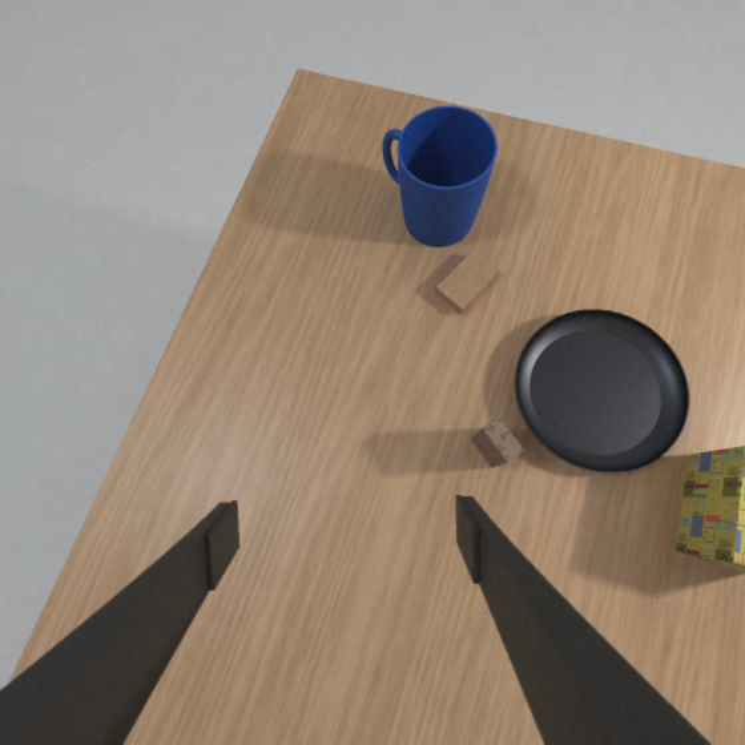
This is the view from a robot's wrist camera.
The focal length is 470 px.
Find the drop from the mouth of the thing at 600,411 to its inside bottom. about 0.6 inches
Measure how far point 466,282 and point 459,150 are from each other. about 5.6 inches
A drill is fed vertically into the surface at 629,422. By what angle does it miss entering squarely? about 0 degrees
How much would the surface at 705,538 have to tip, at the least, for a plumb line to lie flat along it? about 0 degrees
